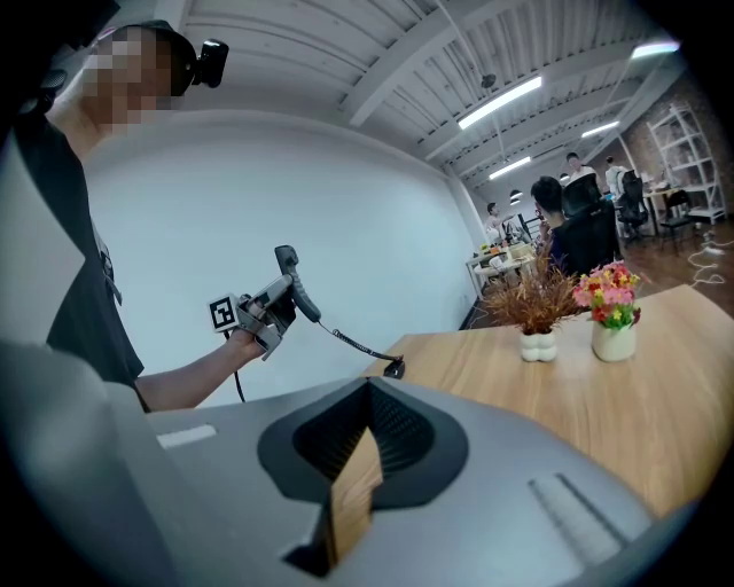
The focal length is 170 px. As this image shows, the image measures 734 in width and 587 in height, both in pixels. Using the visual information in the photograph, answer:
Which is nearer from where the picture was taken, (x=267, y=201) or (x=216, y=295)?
(x=216, y=295)

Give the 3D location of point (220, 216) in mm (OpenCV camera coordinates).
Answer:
(-831, -423, 759)

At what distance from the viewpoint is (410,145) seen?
7.864 ft

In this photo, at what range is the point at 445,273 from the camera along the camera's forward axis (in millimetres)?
2190

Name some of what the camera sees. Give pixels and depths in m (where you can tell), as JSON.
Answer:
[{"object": "handset", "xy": [287, 267], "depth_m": 0.340}, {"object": "coiled cord", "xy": [344, 339]}]

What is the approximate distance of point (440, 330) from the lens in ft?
6.022

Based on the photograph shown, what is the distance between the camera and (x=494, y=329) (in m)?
0.582

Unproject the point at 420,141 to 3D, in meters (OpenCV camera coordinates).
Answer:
(0.922, -2.643, 2.437)

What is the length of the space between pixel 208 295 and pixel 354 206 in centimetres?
124.7

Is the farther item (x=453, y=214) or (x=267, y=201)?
(x=453, y=214)

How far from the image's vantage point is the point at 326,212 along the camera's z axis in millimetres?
1211

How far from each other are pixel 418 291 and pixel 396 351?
1.008m

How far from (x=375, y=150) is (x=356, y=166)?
65.3cm

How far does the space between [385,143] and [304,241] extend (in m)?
1.810

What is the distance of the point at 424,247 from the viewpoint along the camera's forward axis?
1992 millimetres

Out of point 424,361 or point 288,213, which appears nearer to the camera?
point 424,361

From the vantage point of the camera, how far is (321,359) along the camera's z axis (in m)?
0.979

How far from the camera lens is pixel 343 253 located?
1.231 meters
